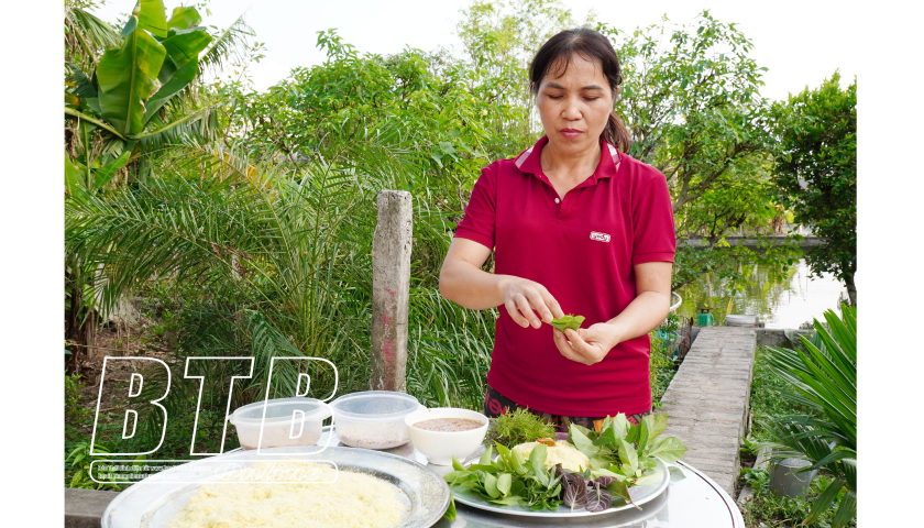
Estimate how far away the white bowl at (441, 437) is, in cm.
118.4
